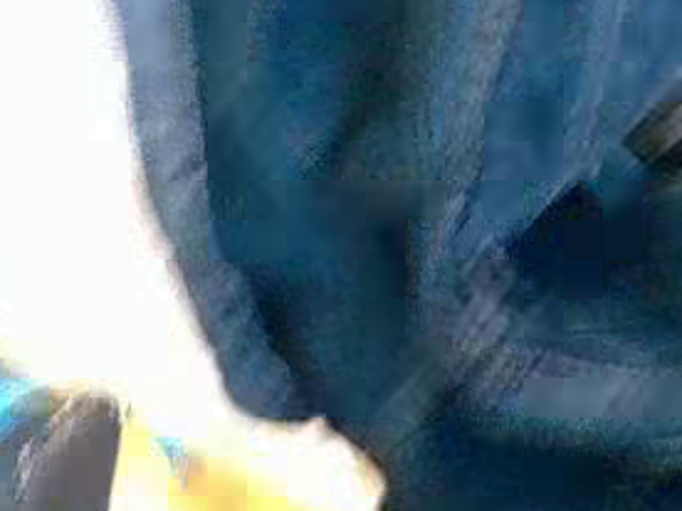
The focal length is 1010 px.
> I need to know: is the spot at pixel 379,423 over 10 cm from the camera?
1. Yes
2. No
1
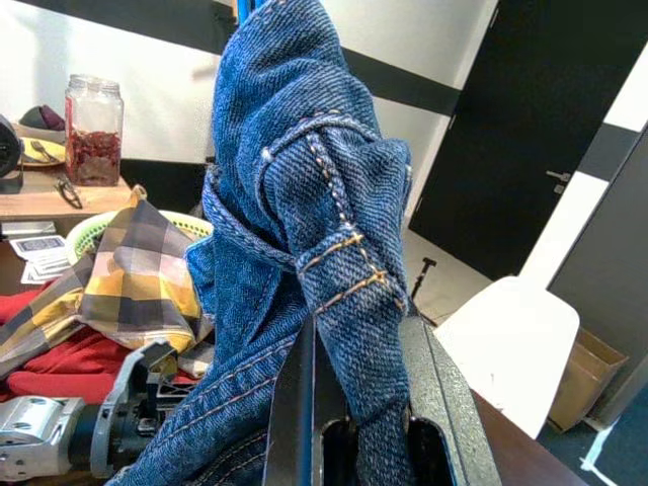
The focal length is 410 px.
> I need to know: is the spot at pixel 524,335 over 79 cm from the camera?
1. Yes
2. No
1
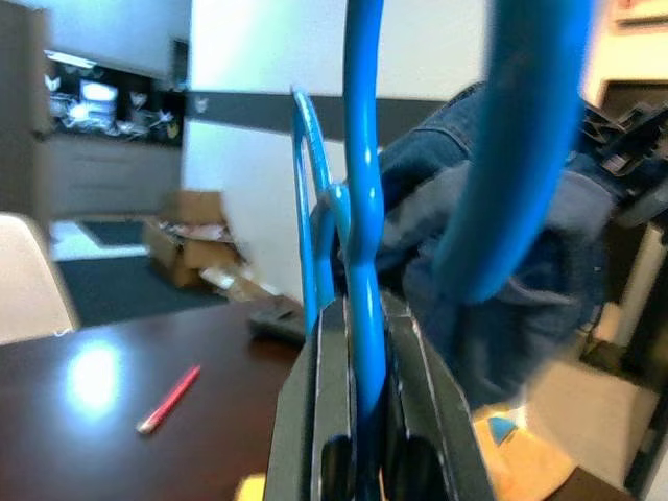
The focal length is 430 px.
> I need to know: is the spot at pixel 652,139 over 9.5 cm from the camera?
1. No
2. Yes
2
